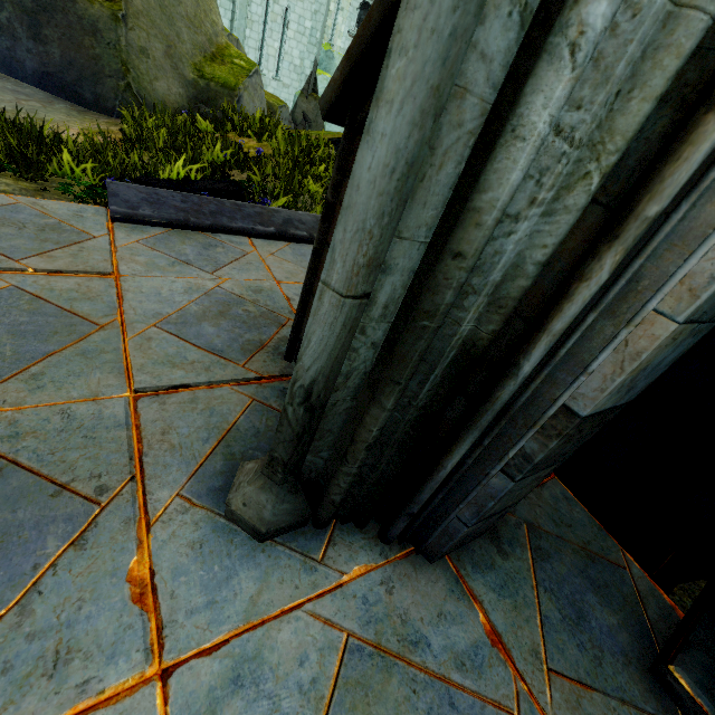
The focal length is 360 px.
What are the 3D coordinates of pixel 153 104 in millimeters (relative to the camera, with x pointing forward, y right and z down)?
(6262, -3571, -4432)

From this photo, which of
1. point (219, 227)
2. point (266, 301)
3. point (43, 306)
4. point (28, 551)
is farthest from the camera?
point (219, 227)

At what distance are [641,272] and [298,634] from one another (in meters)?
1.46

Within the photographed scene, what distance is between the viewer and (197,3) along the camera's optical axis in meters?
8.24

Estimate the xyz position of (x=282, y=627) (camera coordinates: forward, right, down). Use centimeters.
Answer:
(121, -25, 91)

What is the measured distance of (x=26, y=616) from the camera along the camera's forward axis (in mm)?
1035

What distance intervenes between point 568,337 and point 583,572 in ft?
4.94

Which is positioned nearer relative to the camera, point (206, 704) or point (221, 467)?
point (206, 704)

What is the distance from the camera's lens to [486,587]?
154 centimetres

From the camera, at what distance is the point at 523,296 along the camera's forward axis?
884 millimetres

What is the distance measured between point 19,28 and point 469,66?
9.81 metres

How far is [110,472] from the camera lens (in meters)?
1.41

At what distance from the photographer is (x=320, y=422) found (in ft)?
3.92

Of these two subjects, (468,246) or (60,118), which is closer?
(468,246)

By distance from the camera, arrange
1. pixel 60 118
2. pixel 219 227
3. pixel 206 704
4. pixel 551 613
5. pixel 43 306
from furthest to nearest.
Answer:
pixel 60 118, pixel 219 227, pixel 43 306, pixel 551 613, pixel 206 704

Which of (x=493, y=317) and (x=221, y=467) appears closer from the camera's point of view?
(x=493, y=317)

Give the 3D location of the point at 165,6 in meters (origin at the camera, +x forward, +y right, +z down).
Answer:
(7.35, -3.94, -7.23)

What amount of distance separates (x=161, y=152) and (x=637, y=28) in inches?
209

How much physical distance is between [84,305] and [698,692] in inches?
132

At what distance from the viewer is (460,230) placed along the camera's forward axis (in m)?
0.76

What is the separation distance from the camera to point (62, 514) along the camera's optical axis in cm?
125

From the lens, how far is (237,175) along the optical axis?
16.9ft

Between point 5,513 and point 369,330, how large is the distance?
4.51 feet
